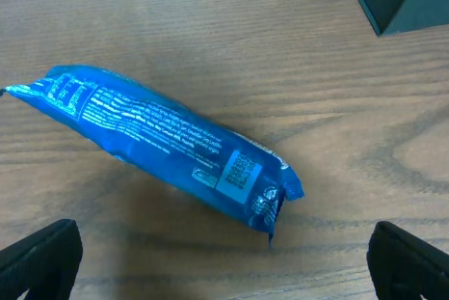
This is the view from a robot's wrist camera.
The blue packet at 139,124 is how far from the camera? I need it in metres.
Its depth is about 0.176 m.
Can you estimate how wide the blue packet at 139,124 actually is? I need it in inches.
That'd be about 1.7 in.
